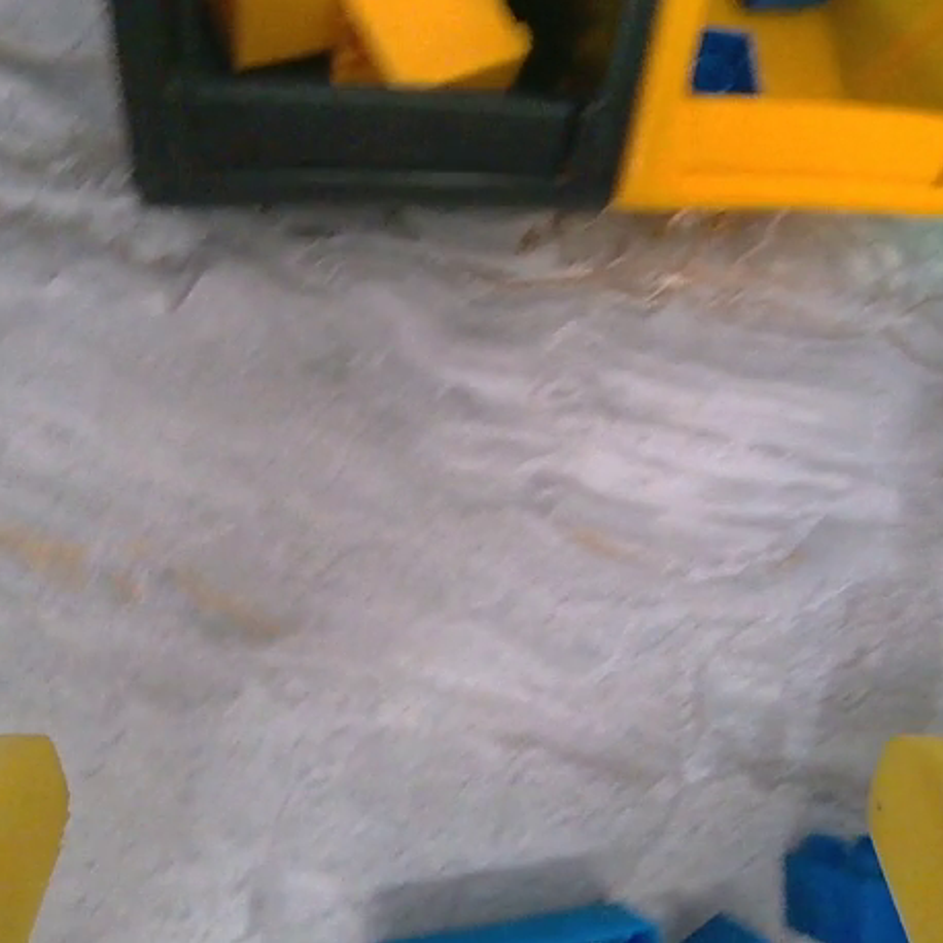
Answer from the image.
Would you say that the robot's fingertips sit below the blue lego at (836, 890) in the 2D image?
no
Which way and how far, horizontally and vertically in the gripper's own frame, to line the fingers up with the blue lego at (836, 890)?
9.4cm right, 10.8cm down
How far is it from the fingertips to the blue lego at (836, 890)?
around 15.9cm
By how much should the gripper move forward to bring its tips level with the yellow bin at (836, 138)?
around 17.1cm
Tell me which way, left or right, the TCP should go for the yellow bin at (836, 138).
right
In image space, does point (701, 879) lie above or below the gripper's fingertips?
below
